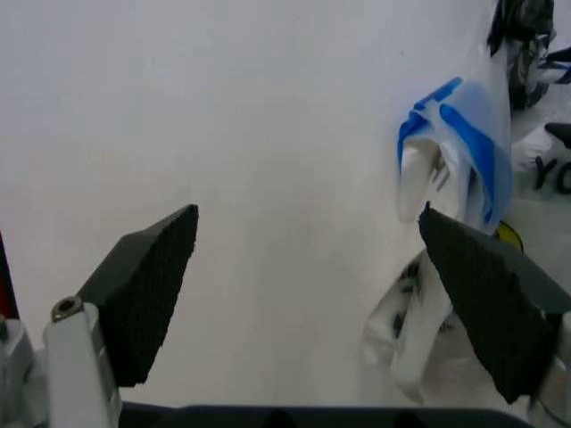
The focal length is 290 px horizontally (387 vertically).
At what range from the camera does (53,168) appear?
0.468m

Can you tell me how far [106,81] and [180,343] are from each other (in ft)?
1.149

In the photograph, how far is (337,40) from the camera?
399mm

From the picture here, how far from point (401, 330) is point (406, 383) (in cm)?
6.2

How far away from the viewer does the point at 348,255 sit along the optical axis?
47.0cm

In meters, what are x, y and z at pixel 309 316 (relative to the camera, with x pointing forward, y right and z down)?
(0.500, 0.045, 0.130)

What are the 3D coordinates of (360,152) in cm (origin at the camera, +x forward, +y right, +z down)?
(43.2, 11.6, -7.1)

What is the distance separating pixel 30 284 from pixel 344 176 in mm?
574

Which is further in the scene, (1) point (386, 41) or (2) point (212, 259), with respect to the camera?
(2) point (212, 259)

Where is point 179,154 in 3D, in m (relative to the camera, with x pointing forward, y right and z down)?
(0.451, -0.160, -0.072)

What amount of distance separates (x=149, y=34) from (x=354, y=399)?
1.857 ft

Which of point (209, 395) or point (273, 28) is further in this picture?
point (209, 395)

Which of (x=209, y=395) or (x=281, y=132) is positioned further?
(x=209, y=395)

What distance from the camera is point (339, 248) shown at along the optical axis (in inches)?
18.45

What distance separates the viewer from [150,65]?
1.387 feet

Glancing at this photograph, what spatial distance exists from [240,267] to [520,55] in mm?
442

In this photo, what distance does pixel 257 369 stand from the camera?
53.3 centimetres

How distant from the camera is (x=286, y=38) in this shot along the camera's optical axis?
40.3 cm

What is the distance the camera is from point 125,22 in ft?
1.350

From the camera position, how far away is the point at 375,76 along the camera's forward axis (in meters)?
0.406

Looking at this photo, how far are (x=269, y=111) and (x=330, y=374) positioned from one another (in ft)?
1.179
